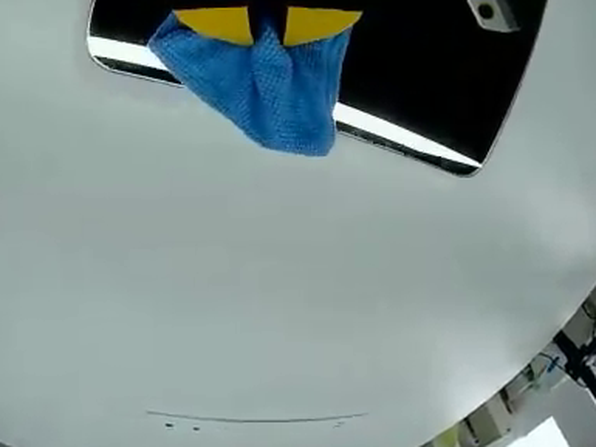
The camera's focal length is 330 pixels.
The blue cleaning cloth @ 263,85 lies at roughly 10.8 cm from the camera.
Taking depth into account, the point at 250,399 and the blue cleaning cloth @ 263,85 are 31.4 cm apart.
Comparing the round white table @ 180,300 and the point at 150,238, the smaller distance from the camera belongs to the point at 150,238.
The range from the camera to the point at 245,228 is 17.8 cm.
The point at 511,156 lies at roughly 19.2 cm from the camera.
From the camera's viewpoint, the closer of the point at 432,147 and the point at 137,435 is the point at 432,147.
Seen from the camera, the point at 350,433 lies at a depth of 46.9 cm.
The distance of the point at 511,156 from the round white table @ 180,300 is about 24.8 cm.
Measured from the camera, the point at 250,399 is 30.9 cm away.
